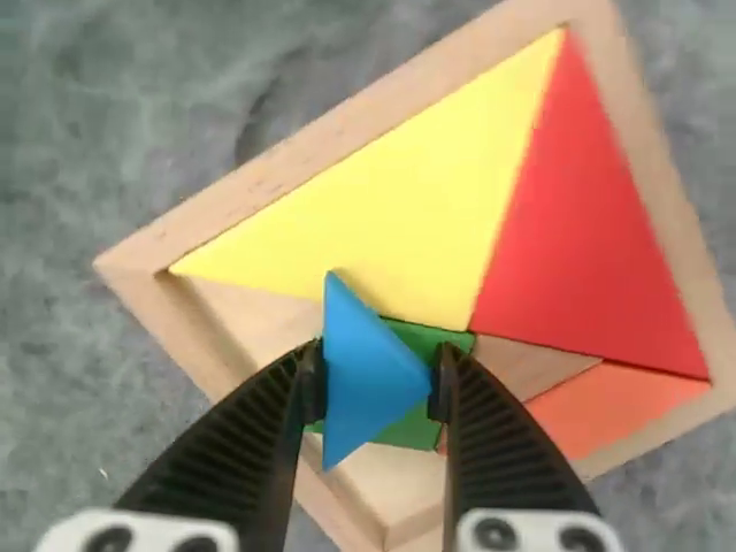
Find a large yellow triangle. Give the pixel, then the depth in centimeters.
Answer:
[391,219], 11.8 centimeters

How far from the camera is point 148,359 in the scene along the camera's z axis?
0.137m

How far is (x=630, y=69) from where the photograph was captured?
0.115 m

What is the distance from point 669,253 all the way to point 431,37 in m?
0.079

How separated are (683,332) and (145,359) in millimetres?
142

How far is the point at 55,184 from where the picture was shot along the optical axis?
0.120 meters

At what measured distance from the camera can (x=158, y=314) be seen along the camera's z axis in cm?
12.3

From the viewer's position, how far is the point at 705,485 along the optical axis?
172mm

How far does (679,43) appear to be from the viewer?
12.2cm

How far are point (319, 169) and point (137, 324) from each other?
63mm

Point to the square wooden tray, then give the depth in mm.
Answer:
(380,104), 109 mm

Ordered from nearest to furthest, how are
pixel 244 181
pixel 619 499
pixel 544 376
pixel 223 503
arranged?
pixel 223 503 < pixel 244 181 < pixel 544 376 < pixel 619 499

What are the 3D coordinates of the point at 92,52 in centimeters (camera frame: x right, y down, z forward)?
(-5.7, -4.6, 11.2)

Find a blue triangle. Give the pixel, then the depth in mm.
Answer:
(362, 368), 117 mm

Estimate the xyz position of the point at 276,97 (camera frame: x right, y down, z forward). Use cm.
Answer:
(-1.9, -3.9, 11.8)

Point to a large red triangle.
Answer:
(575, 253)

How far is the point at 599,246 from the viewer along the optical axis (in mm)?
126

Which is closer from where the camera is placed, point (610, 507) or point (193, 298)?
point (193, 298)

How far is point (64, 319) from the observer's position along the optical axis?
13.1cm

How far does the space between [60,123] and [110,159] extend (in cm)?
1.2

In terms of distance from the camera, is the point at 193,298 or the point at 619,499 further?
the point at 619,499
